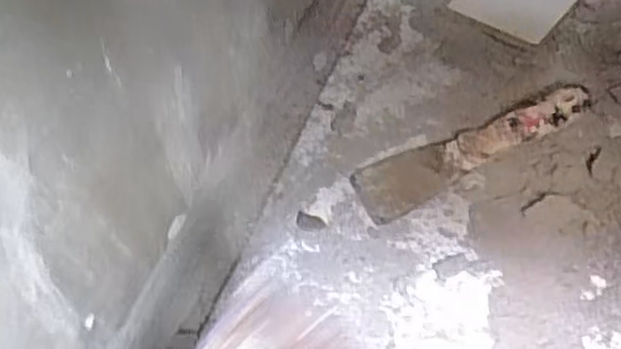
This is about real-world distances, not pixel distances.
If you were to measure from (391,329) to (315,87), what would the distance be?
20.5 cm

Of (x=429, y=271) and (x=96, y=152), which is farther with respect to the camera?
(x=429, y=271)

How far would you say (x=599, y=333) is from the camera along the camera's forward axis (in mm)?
439

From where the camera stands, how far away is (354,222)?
1.595 ft

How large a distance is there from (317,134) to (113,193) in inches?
10.02

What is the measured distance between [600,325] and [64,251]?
0.339 meters

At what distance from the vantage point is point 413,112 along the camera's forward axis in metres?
0.540

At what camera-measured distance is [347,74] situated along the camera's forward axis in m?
0.557

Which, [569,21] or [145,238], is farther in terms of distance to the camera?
[569,21]

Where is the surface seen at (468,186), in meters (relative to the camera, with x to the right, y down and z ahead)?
(0.115, 0.009, 0.496)

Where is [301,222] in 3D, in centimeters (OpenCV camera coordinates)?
(-0.6, 3.4, 48.4)

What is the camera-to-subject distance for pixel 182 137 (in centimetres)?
34.0

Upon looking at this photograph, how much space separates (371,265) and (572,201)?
147mm

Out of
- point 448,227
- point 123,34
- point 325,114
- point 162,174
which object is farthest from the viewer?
point 325,114

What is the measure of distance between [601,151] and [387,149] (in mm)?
160

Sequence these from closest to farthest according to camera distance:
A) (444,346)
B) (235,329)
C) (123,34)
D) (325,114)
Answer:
(235,329), (123,34), (444,346), (325,114)

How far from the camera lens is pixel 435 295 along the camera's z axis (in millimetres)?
455

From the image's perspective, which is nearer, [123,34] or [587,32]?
[123,34]

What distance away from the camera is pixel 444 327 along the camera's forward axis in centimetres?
44.3

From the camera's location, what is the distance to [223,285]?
462mm

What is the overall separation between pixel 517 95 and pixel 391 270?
7.05 inches

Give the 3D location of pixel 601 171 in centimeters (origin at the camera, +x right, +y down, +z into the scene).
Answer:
(20.8, -0.2, 48.5)

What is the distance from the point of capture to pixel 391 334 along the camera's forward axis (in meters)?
0.441
